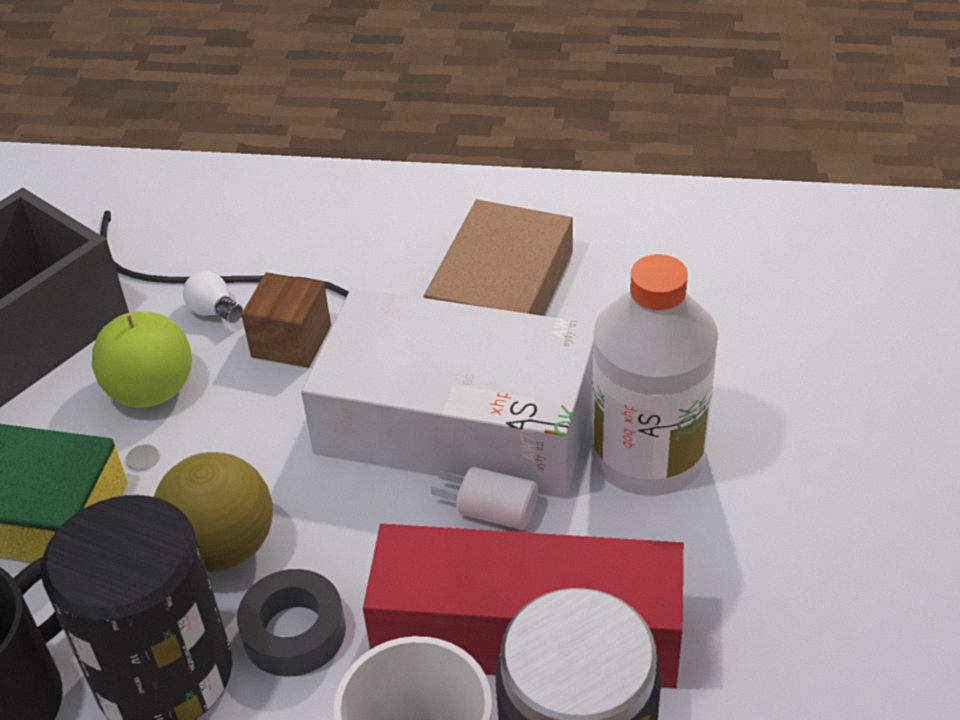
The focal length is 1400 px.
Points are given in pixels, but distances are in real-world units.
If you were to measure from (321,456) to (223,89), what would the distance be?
162.4 cm

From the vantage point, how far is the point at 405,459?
82.9cm

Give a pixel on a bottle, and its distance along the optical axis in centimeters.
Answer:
(652, 381), 74.7 centimeters

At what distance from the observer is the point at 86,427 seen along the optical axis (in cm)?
87.4

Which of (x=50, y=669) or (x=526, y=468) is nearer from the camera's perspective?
(x=50, y=669)

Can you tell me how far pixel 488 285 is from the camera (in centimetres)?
90.1

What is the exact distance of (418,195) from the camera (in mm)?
1021

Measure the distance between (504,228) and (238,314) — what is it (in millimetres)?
186

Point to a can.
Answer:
[138,609]

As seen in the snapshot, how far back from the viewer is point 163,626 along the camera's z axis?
0.661 metres

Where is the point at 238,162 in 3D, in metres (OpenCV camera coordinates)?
(-0.183, -0.150, 1.059)

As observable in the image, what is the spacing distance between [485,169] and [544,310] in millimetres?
164

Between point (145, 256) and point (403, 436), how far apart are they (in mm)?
283

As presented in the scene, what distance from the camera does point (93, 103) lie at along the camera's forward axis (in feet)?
7.678

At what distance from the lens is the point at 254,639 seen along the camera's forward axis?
736 millimetres

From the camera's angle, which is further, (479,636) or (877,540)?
(877,540)

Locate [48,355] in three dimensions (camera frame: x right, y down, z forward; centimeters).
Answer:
(-27.8, -0.3, 90.2)

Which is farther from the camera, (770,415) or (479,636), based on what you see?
(770,415)

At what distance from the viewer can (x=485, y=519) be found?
0.799 meters
